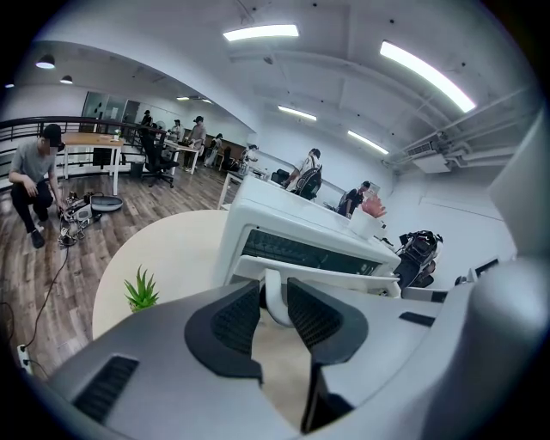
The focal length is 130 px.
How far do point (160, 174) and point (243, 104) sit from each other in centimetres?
330.0

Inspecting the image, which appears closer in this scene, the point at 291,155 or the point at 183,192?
the point at 183,192

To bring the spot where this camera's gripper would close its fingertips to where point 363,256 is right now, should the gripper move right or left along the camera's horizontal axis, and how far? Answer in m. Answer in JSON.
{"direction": "right", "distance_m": 0.154}

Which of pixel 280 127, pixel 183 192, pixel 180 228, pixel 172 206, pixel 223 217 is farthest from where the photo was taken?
pixel 280 127

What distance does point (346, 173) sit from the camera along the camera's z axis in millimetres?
4041

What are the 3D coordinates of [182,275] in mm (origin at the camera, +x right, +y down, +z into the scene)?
(-235, 152, 280)

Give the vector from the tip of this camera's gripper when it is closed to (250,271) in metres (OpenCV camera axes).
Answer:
(-0.032, 0.005, 0.022)

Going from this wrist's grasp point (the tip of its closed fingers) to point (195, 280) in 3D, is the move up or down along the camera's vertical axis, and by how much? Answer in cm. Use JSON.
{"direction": "down", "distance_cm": 11.1}

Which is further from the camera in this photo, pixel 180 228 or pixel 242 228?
pixel 180 228

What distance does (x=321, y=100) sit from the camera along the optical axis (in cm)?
275.7

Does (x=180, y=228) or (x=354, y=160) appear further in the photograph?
(x=354, y=160)

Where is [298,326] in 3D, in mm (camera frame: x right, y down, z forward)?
(21, 91, 88)

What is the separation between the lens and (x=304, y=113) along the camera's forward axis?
3.048 metres

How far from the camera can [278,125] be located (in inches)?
172.60

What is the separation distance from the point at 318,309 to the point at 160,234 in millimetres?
493

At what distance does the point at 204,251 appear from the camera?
0.392 metres

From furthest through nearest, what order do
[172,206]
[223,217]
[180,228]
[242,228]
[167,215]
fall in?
[172,206] → [167,215] → [223,217] → [180,228] → [242,228]

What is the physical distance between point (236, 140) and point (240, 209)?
5432 mm

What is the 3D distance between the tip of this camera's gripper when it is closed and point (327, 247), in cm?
9.4

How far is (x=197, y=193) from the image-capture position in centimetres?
236.6

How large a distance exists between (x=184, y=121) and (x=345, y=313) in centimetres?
603.9

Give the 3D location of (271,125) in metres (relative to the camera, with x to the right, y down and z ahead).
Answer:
(-0.078, -3.581, 4.470)

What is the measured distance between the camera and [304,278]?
0.136m

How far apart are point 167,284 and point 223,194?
6.493 feet

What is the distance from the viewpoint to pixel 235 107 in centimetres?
320.1

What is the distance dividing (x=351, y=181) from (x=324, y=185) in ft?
3.112

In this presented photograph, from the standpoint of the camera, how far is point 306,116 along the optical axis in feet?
10.280
